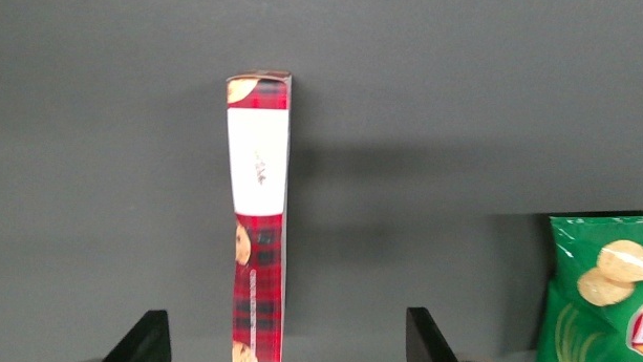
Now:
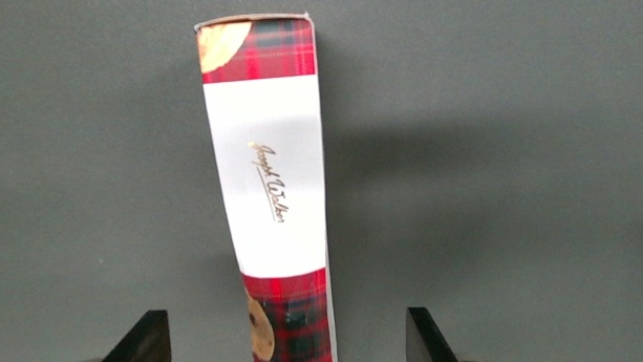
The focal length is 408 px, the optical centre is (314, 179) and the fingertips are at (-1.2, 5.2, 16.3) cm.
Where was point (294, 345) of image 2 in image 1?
[260, 255]
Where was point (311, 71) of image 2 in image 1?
[285, 108]
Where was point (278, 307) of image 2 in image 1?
[254, 232]
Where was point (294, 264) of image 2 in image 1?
[265, 208]
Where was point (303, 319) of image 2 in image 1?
[267, 240]
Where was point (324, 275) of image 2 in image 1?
[281, 217]
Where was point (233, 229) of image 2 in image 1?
[233, 188]
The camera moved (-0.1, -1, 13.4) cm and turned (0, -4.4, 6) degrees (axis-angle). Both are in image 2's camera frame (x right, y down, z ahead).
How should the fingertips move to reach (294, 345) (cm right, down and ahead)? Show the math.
In image 1: (260, 255)
Lens distortion: small
With the camera's turn undone = (260, 255) rotated by (0, 4.4, -6) degrees = (300, 258)
Disparity in y = 258 - 345 = -87 px
Pixels from centre = 258 - 179 = 79 px
Depth = (focal length * move down - pixels from centre * move ahead) / disparity = (408 * (-1) - 79 * 13.4) / (-87) = (-408 - 1058.6) / (-87) = -1466.6 / (-87) = 16.9 cm
Right of the camera = (x - centre x) * depth / focal length = (294 - 314) * 16.9 / 408 = -0.8 cm
Down from the camera = (y - centre y) * depth / focal length = (345 - 179) * 16.9 / 408 = 6.9 cm
From the fingertips = (right, down, depth) - fingertips = (-0.8, 6.9, 16.9) - (-1.2, 5.2, 16.3) = (0.4, 1.7, 0.6) cm
Between the fingers? maybe
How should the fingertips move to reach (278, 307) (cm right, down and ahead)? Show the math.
In image 1: (254, 232)
Lens distortion: small
With the camera's turn undone = (254, 232) rotated by (0, 4.4, -6) degrees = (291, 236)
Disparity in y = 236 - 307 = -71 px
Pixels from centre = 236 - 179 = 57 px
Depth = (focal length * move down - pixels from centre * move ahead) / disparity = (408 * (-1) - 57 * 13.4) / (-71) = (-408 - 763.8) / (-71) = -1171.8 / (-71) = 16.5 cm
Right of the camera = (x - centre x) * depth / focal length = (278 - 314) * 16.5 / 408 = -1.5 cm
Down from the camera = (y - centre y) * depth / focal length = (307 - 179) * 16.5 / 408 = 5.2 cm
From the fingertips = (right, down, depth) - fingertips = (-1.5, 5.2, 16.5) - (-1.2, 5.2, 16.3) = (-0.3, 0.0, 0.2) cm
Between the fingers? yes
